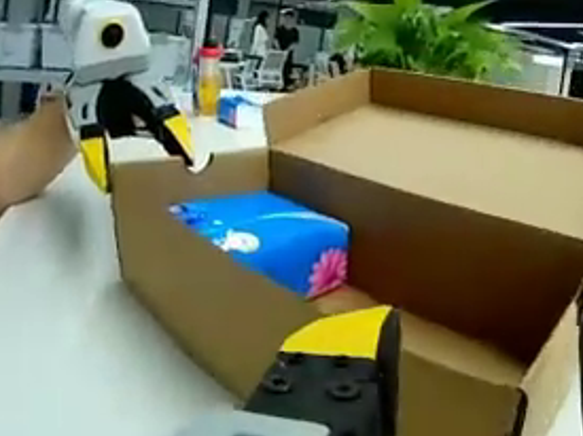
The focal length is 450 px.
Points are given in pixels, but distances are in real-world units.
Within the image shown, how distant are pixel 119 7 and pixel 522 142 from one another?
384 mm

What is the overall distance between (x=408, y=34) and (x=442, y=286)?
592 millimetres

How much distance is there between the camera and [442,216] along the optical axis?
27.8cm

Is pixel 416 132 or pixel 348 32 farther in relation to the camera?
pixel 348 32

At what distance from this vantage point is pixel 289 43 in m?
5.322

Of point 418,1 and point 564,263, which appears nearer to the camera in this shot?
point 564,263

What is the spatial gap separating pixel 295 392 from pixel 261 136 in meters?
0.860

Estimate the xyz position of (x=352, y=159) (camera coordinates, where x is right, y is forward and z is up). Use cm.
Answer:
(5.1, 36.1, 4.8)

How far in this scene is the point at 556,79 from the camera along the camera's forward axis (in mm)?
4190

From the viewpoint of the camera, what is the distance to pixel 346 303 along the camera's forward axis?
33.1 cm

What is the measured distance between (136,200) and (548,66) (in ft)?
16.935

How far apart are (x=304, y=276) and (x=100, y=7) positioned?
0.954 feet

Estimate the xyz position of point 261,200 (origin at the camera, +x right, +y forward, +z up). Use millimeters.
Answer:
(-24, 359, 13)

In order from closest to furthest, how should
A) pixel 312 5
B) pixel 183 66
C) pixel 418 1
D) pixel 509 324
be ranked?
pixel 509 324 → pixel 418 1 → pixel 183 66 → pixel 312 5

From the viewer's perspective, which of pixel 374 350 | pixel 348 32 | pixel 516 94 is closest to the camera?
pixel 374 350

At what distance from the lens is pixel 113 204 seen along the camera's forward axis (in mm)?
311

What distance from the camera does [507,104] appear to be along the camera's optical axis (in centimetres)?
35.8

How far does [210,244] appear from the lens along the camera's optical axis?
20.8cm

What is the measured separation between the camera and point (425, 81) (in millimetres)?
417

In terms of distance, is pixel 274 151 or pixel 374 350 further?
pixel 274 151

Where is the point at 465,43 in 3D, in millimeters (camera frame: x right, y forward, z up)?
(306, 717, 316)

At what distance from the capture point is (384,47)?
29.24 inches

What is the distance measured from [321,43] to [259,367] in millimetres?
5587
